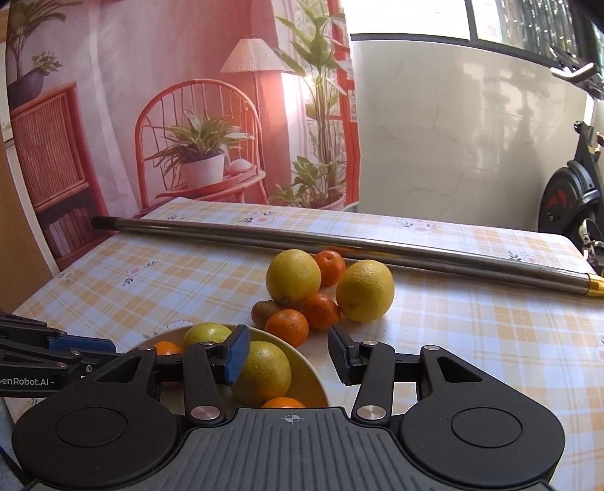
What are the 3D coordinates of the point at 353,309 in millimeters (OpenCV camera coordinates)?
(56, 39, 242)

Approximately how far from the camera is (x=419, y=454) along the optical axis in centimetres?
4.2

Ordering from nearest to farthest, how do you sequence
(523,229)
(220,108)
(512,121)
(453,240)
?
(453,240)
(220,108)
(512,121)
(523,229)

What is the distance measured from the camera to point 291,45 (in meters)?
0.77

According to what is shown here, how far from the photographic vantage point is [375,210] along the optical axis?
140.8 cm

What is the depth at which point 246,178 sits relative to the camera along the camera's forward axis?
893 mm

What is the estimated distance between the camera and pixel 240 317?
0.29 m

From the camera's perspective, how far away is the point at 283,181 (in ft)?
3.28

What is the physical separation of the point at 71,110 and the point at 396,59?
1277 millimetres

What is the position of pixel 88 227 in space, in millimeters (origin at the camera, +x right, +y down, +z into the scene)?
(-553, -104, 628)

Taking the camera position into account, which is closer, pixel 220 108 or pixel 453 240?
pixel 453 240

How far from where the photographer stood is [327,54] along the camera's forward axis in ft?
2.82

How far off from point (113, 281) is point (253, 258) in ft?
0.73

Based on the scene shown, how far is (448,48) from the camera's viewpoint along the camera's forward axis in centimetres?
83.2

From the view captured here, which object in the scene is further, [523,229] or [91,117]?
[523,229]

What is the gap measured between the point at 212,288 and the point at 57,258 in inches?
24.49

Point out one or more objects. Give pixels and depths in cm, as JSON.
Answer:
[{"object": "brown kiwi", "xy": [264, 312], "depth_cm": 26.0}]

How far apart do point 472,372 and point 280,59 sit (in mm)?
1018
